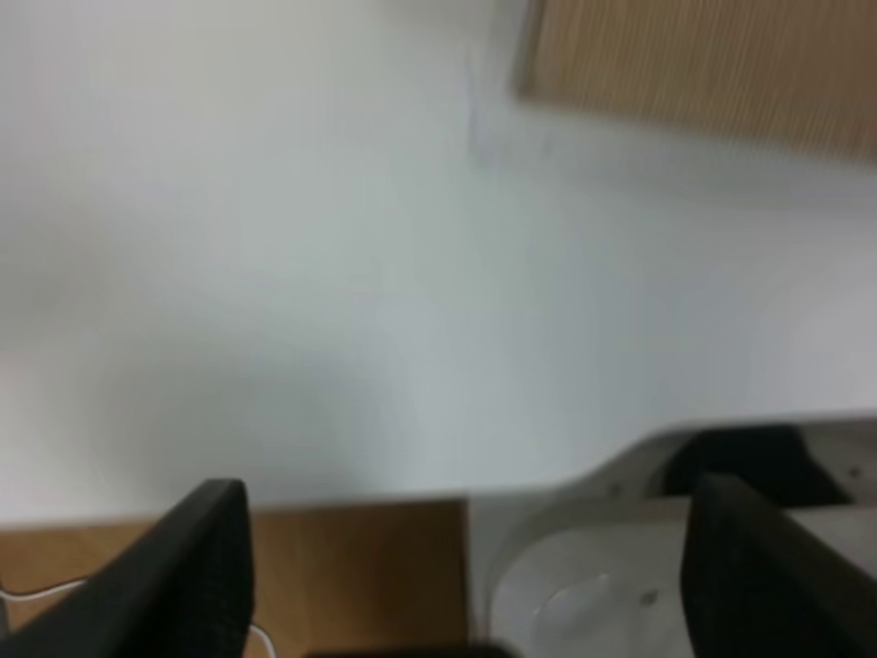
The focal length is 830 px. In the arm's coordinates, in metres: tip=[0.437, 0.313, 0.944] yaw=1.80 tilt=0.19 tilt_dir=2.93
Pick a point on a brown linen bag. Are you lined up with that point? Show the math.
Brown linen bag: at (706, 70)
Spot straight below the gripper: (404, 274)
Offset right in the picture ≈ 0.112 m
Offset up in the picture ≈ 0.082 m
Picture right, in the arm's axes = (cos(yaw), sin(yaw)) = (cos(1.80), sin(1.80)) = (-0.227, 0.974)
Picture up, in the arm's axes = (-sin(yaw), cos(yaw)) = (-0.974, -0.227)
Move = offset right * picture right + offset up * picture up = 0.112 * (-0.227, 0.974) + 0.082 * (-0.974, -0.227) = (-0.105, 0.090) m
Target = tip + move = (0.437, 0.313) + (-0.105, 0.090) = (0.332, 0.403) m
Distance to move = sqrt((-0.105)^2 + 0.090^2) = 0.138 m
Lined up (within 0.02 m)? 0.138 >= 0.02, so no
